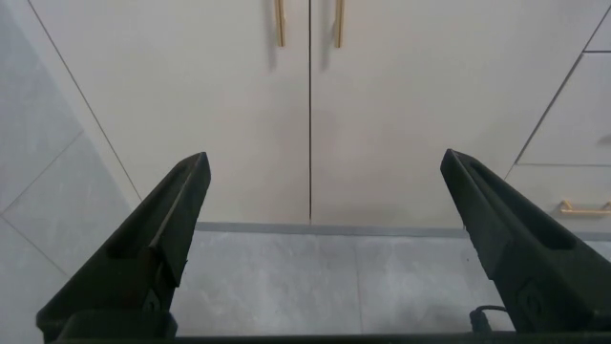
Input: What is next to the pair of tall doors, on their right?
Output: Drawer fronts, one with a horizontal handle.
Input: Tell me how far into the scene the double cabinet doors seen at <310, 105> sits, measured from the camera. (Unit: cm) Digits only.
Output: 52.1
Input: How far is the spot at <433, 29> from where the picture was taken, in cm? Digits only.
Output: 42.6
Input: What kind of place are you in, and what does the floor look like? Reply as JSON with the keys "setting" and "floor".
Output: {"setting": "indoors, in front of built-in cabinets", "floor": "grey tiles"}
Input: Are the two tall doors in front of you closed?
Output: Yes, both are closed.
